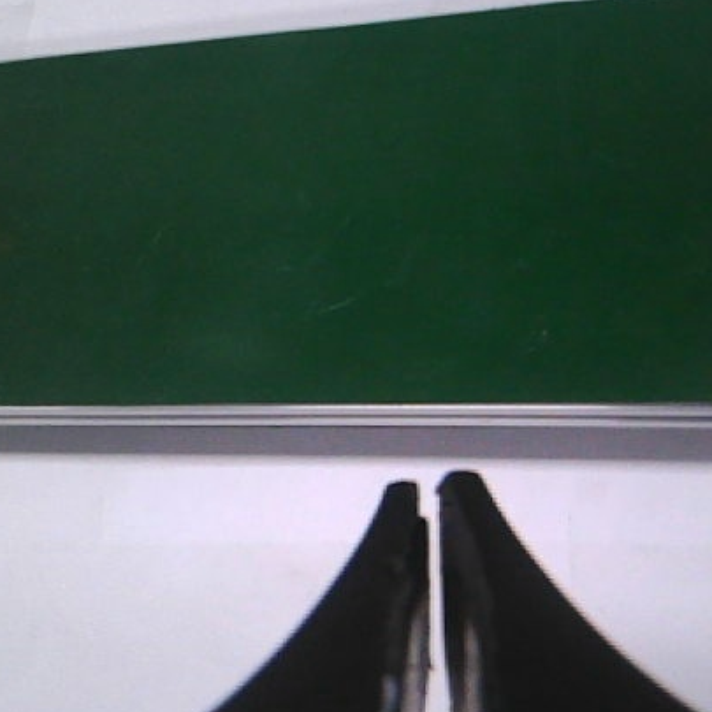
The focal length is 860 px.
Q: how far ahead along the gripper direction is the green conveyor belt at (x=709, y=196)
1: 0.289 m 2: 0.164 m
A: 2
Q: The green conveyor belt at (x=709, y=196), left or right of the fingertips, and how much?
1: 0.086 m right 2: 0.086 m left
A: 1
